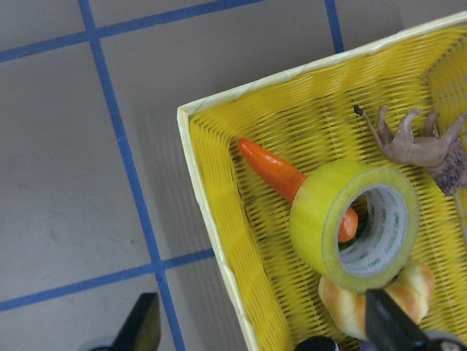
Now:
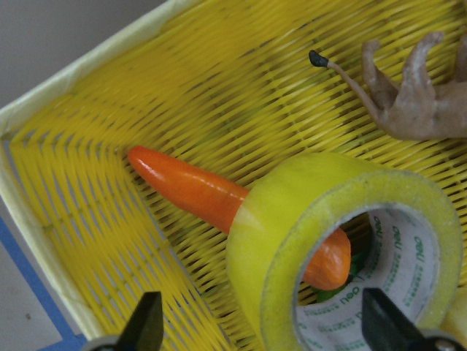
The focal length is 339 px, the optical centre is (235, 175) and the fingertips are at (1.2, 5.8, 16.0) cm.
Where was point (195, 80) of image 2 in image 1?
[285, 107]
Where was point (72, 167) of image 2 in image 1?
[210, 142]
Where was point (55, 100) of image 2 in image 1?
[225, 102]
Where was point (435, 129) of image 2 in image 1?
[411, 158]
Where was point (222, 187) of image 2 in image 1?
[292, 170]
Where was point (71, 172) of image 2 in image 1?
[209, 145]
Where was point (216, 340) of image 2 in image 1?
[262, 273]
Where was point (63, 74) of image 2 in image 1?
[238, 89]
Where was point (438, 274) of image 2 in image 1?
[405, 234]
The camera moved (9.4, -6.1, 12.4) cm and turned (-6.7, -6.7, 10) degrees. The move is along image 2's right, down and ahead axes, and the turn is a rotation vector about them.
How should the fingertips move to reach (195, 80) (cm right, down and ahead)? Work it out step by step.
Match in image 1: (285, 107)
Lens distortion: small
With the camera's turn undone = (285, 107) rotated by (6.7, 6.7, -10) degrees = (312, 51)
Shift in x = 312 - 195 = 117 px
Pixels from centre = 312 - 235 = 77 px
Depth = (focal length * move right - pixels from centre * move ahead) / shift = (339 * 9.4 - 77 * 12.4) / 117 = (3186.6 - 954.8) / 117 = 2231.8 / 117 = 19.1 cm
Right of the camera = (x - centre x) * depth / focal length = (195 - 235) * 19.1 / 339 = -2.3 cm
Down from the camera = (y - centre y) * depth / focal length = (80 - 175) * 19.1 / 339 = -5.4 cm
Offset = (right, down, depth) - fingertips = (-2.3, -5.4, 19.1) - (1.2, 5.8, 16.0) = (-3.5, -11.2, 3.1) cm
Between the fingers? no
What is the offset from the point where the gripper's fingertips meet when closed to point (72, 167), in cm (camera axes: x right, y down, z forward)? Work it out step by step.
Match in image 1: (210, 142)
Lens distortion: small
With the camera's turn undone = (210, 142) rotated by (6.7, 6.7, -10) degrees = (241, 103)
Shift in x = 241 - 72 = 169 px
Pixels from centre = 241 - 235 = 6 px
Depth = (focal length * move right - pixels from centre * move ahead) / shift = (339 * 9.4 - 6 * 12.4) / 169 = (3186.6 - 74.4) / 169 = 3112.2 / 169 = 18.4 cm
Right of the camera = (x - centre x) * depth / focal length = (72 - 235) * 18.4 / 339 = -8.8 cm
Down from the camera = (y - centre y) * depth / focal length = (167 - 175) * 18.4 / 339 = -0.4 cm
Offset = (right, down, depth) - fingertips = (-8.8, -0.4, 18.4) - (1.2, 5.8, 16.0) = (-10.0, -6.2, 2.4) cm
Between the fingers? no
